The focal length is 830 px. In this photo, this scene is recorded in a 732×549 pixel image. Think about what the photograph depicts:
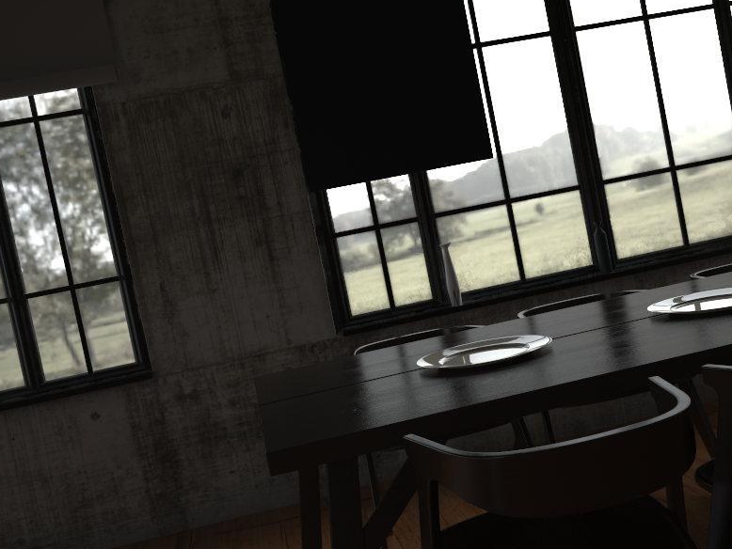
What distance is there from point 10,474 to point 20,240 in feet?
4.57

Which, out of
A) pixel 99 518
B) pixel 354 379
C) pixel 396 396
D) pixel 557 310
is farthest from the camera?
pixel 99 518

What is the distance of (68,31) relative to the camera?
194 inches

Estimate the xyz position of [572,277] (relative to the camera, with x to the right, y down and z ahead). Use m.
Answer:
(1.37, 0.02, 5.54)

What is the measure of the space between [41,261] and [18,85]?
1.04 meters

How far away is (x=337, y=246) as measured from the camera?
5.33 meters

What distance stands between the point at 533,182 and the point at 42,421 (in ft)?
11.2

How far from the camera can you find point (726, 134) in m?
5.73

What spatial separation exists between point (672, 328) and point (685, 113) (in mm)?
3133

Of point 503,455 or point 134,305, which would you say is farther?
point 134,305

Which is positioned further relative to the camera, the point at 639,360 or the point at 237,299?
the point at 237,299

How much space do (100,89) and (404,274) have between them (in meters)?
2.18

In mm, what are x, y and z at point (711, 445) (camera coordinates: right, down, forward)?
(1710, 845, 4114)

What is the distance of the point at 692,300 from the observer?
3546mm

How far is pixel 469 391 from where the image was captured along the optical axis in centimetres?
264

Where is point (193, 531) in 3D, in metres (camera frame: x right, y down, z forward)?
(-1.05, 1.56, 5.05)

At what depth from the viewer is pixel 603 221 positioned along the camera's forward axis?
556 cm

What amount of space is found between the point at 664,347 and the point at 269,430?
1313mm

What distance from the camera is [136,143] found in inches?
198

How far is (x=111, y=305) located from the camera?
5119 millimetres

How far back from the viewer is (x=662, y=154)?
223 inches

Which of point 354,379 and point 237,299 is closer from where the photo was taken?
point 354,379

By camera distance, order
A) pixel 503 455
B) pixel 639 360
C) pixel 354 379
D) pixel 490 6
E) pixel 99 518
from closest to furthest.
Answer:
pixel 503 455 → pixel 639 360 → pixel 354 379 → pixel 99 518 → pixel 490 6
